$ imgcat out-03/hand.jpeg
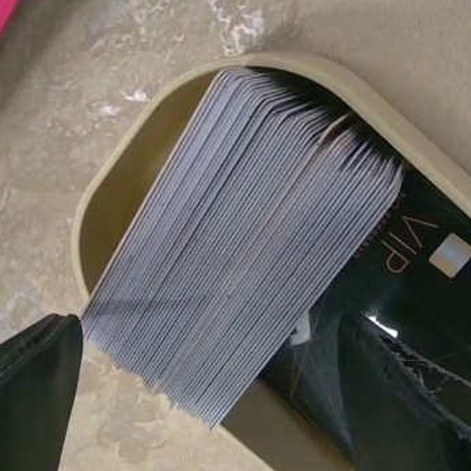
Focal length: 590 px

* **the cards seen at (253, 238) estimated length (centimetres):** 8.7
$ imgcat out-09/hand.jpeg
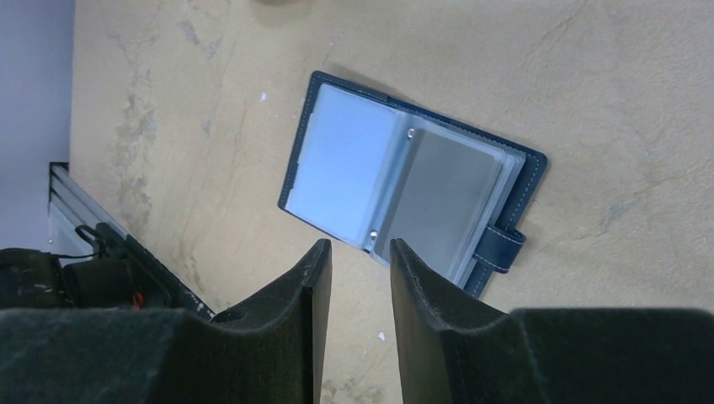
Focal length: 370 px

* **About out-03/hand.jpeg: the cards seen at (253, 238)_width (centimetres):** 4.7
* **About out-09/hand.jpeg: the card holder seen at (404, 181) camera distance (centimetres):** 22.1
